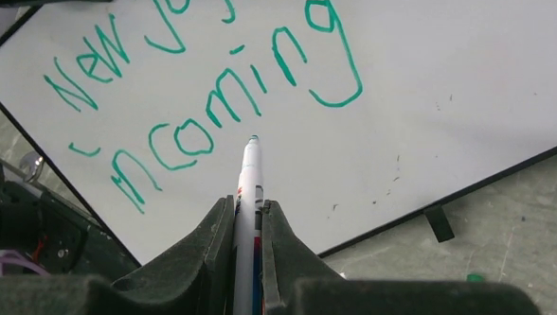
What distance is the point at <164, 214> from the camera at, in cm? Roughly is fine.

37 centimeters

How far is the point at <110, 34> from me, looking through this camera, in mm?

294 millimeters

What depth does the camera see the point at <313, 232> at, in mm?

351 millimeters

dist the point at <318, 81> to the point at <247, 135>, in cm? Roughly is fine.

7 centimeters

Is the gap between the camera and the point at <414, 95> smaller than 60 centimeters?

Yep

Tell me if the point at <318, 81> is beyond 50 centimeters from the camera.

Nope

